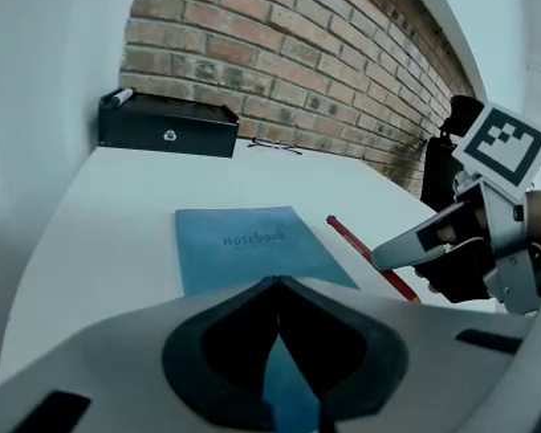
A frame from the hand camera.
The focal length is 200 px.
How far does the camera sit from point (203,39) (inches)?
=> Looks like 12.3 in.
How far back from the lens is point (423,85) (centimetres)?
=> The camera is 65.3 cm from point (423,85).
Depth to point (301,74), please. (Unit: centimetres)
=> I'd say 45.0 cm.
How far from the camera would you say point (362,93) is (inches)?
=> That's 22.1 in.
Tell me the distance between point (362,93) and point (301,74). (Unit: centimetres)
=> About 26.1 cm.
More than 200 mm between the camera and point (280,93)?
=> Yep.
